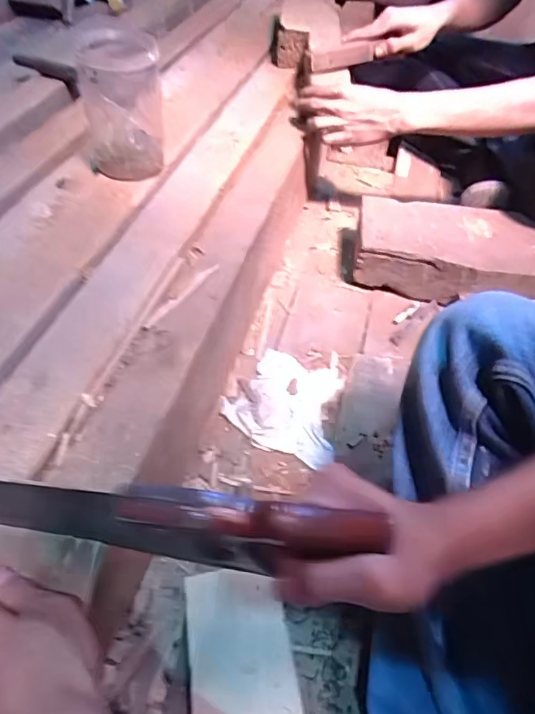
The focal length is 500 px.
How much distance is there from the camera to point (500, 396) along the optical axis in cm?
33.4

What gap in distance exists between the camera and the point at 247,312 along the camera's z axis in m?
0.64

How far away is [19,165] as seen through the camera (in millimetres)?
715

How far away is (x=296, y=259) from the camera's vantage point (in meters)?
0.79

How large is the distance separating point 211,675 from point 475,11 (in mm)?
1037

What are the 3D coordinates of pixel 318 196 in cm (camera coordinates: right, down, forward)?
(9.5, -29.4, 92.4)

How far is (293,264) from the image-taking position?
0.79 metres

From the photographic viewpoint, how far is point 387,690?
13.80 inches

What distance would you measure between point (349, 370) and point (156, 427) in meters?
0.28

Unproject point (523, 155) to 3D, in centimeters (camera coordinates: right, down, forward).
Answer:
(39.4, -30.9, 77.2)

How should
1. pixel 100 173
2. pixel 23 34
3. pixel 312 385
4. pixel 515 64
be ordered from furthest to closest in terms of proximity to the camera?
pixel 23 34, pixel 515 64, pixel 100 173, pixel 312 385

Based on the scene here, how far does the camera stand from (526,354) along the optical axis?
0.35 metres

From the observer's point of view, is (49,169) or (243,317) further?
(49,169)

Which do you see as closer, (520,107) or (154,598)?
(154,598)

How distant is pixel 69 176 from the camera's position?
2.282 ft

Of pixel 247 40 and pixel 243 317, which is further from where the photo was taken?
pixel 247 40

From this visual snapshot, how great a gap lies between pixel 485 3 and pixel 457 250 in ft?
1.63

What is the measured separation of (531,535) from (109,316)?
0.41m

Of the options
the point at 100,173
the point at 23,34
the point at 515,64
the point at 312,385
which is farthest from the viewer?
the point at 23,34

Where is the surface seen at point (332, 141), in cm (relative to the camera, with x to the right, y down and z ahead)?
(9.7, -32.2, 75.1)

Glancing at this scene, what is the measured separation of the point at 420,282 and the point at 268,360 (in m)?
0.26

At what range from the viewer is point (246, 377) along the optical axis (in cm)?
62.7

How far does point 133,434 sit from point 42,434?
0.244 ft
